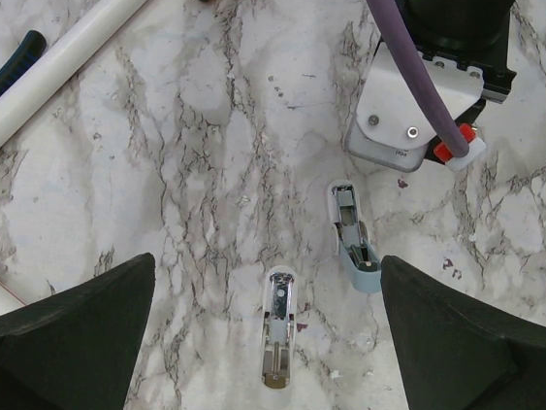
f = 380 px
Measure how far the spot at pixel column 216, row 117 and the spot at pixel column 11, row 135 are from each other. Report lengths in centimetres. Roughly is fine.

18 cm

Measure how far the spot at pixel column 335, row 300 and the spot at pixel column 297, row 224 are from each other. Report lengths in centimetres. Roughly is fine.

7 cm

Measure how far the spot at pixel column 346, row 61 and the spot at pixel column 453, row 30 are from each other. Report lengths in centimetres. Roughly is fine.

16 cm

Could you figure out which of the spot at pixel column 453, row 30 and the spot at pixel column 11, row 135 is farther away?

the spot at pixel column 11, row 135

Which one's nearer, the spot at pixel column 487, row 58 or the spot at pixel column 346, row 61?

the spot at pixel column 487, row 58

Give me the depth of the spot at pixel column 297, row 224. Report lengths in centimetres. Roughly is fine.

33 cm

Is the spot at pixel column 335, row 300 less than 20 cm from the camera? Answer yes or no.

no

